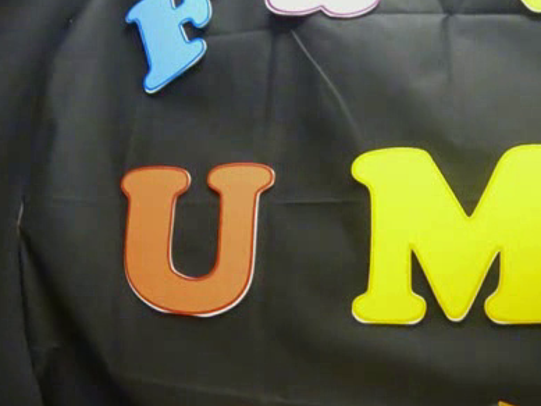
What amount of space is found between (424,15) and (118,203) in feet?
2.17

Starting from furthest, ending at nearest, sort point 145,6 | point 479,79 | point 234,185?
point 145,6, point 234,185, point 479,79

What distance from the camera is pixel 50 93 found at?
874mm

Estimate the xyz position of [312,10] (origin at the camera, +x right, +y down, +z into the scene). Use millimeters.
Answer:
(56, -393, 726)

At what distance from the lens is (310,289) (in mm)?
625

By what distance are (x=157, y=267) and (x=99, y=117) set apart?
376mm

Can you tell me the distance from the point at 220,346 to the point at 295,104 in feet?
1.48

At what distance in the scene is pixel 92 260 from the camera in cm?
78.4

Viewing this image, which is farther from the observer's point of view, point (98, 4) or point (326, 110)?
point (98, 4)

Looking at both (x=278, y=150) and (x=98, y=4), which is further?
(x=98, y=4)

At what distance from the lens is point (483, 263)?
0.53m

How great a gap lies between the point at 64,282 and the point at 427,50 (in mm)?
797

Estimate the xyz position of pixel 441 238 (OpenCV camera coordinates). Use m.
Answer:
(0.228, 0.054, 0.558)

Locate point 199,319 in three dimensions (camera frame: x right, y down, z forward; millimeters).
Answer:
(-121, 208, 687)

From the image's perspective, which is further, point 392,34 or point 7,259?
point 7,259

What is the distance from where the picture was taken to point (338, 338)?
594mm

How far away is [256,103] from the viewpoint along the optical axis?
2.395ft

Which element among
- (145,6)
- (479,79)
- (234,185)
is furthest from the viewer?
(145,6)

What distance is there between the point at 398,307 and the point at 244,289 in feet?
0.78

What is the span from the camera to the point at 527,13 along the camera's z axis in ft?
1.87

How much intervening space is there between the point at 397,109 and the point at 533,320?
1.315ft

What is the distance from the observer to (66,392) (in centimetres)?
77.0

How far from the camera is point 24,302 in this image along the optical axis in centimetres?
79.3
